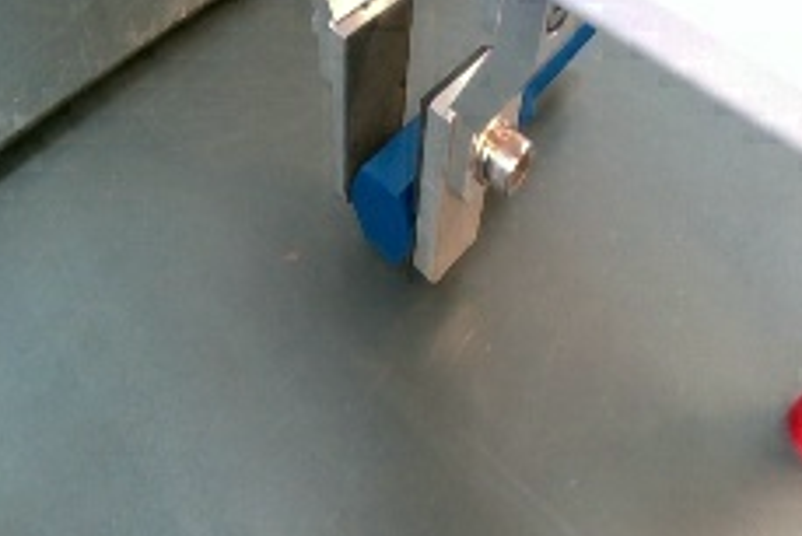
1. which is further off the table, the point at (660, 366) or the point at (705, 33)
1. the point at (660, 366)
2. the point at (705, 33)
2
